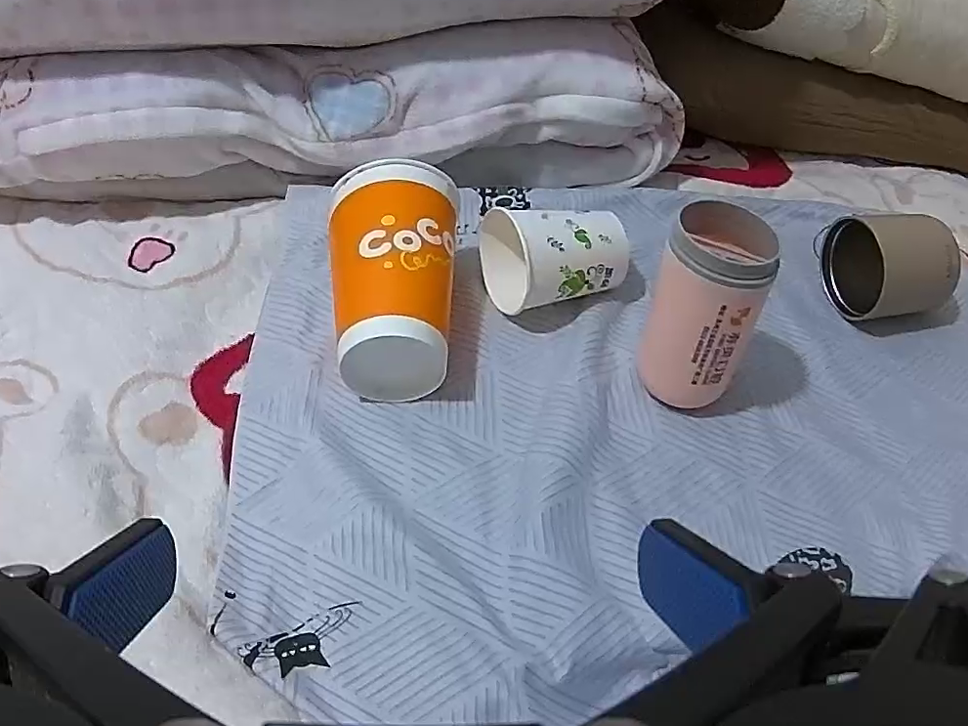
On a mirror-reversed display of this view, which side of the orange cup at (x=393, y=281) would the small white paper cup at (x=554, y=260) show up on, left or right?
(a) right
(b) left
Answer:
b
Suppose someone rolled the small white paper cup at (x=554, y=260) directly at the orange cup at (x=393, y=281). Would it head toward the left or right of the photo?
(a) right
(b) left
Answer:
b
